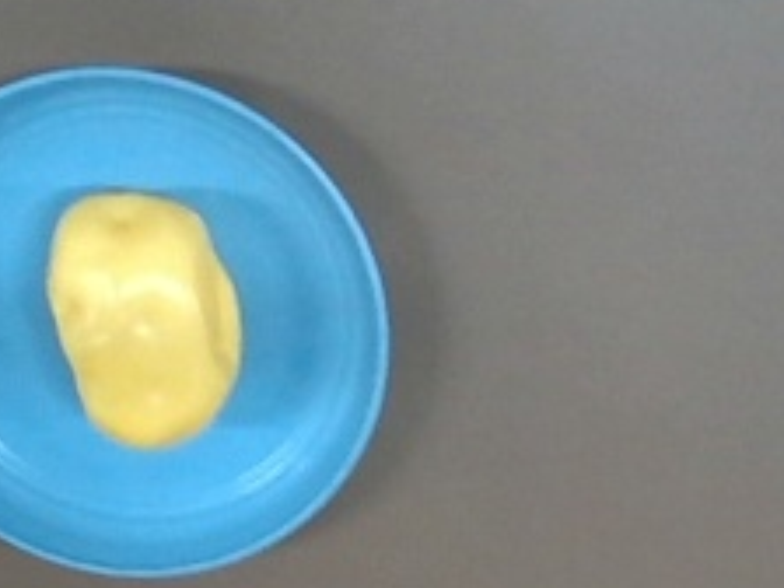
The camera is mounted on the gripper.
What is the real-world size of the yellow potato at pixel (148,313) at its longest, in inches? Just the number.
3.6

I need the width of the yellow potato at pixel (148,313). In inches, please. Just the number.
2.5

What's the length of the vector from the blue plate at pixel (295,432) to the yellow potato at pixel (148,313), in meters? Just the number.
0.087

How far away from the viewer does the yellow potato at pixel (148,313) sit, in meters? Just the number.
0.465

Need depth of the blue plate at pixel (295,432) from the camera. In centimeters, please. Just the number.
52.5

